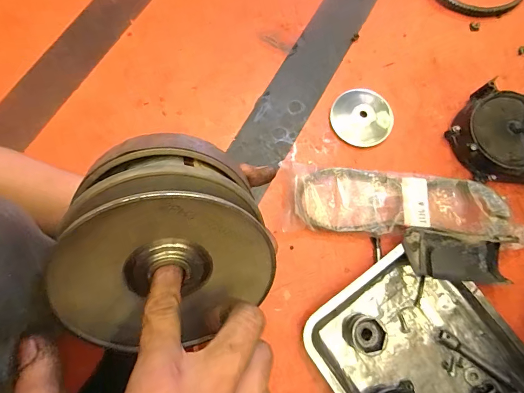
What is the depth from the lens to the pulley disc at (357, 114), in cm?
61.1
